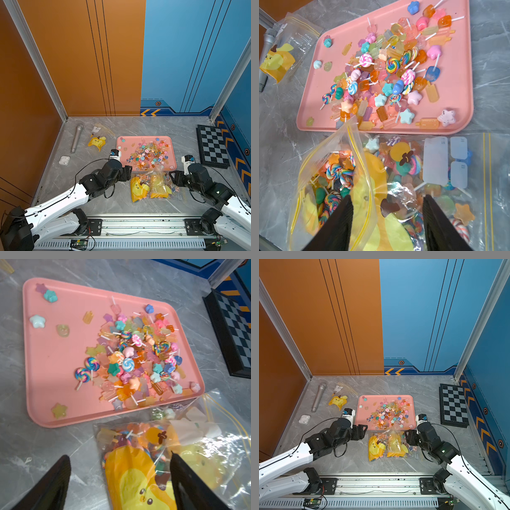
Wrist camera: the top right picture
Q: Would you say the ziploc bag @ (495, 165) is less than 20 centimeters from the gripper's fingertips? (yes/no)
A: yes
